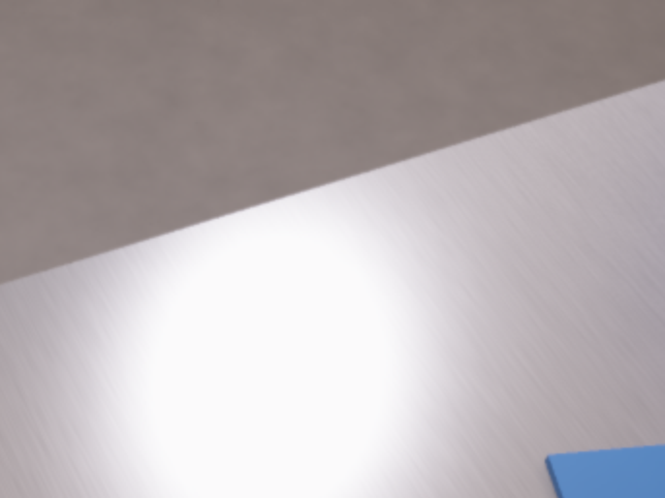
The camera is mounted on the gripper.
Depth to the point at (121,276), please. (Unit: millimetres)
471 millimetres
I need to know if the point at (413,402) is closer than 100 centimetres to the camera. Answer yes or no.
yes
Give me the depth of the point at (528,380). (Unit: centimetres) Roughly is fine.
47 centimetres
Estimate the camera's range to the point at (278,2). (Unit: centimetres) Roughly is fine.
187 centimetres
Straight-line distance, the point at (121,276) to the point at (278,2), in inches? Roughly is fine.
57 inches
